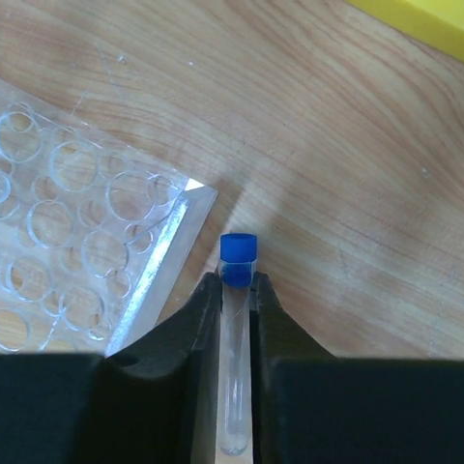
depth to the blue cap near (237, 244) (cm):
13.9
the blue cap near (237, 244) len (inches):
0.7
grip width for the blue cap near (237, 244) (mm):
11
